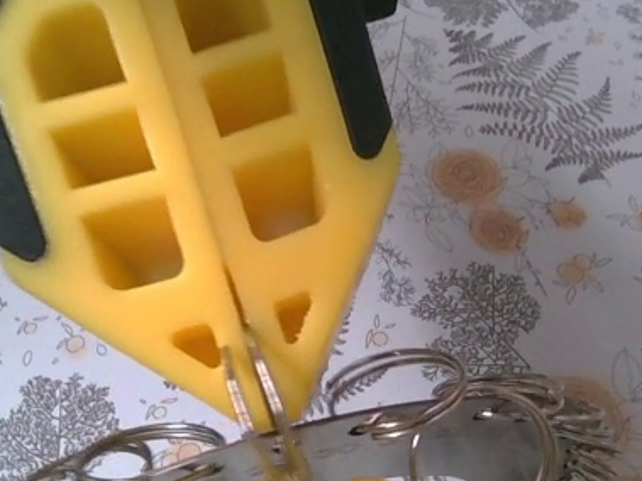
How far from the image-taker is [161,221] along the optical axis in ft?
0.28

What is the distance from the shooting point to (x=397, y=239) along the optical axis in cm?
34.5

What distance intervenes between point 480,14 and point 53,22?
43.8cm

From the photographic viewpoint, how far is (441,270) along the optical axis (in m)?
0.33

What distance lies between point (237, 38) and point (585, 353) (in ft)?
0.85

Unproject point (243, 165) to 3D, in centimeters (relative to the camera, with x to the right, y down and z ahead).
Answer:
(-1.0, -0.9, 8.2)

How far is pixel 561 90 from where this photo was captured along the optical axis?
0.42 metres

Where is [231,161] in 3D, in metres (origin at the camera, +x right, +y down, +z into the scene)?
(-0.011, -0.010, 0.082)

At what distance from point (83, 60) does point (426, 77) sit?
36.6cm

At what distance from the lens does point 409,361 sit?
29.4 centimetres

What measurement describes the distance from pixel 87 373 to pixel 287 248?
248mm

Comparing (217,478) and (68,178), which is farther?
(217,478)

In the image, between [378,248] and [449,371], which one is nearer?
[449,371]

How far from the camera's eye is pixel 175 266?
95 millimetres

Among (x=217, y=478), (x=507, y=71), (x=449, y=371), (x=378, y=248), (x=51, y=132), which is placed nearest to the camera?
(x=51, y=132)

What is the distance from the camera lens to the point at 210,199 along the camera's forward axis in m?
0.08

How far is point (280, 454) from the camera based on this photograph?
0.09 metres
